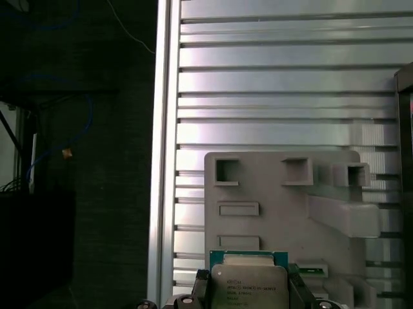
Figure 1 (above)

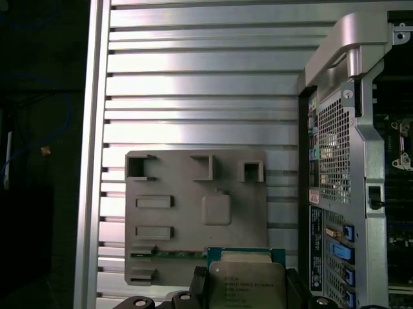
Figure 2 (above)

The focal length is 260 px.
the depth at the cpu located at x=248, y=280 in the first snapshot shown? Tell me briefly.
Approximately 14.6 cm.

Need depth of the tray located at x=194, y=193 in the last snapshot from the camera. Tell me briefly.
39.0 cm from the camera.

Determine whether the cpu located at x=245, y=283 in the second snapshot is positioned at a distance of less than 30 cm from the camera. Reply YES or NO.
YES

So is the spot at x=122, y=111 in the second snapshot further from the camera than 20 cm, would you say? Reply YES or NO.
YES

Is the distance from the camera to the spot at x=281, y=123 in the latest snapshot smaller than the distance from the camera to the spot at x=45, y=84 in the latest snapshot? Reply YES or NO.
YES

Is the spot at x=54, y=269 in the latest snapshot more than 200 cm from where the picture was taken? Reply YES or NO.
NO

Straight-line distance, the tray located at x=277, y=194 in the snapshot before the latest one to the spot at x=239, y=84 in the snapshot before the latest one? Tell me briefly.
16.9 cm

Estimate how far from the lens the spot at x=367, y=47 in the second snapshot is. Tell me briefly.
The camera is 22.8 cm from the spot at x=367, y=47 in the second snapshot.

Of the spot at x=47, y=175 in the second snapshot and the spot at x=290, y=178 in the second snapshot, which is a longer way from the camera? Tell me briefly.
My answer is the spot at x=47, y=175 in the second snapshot.

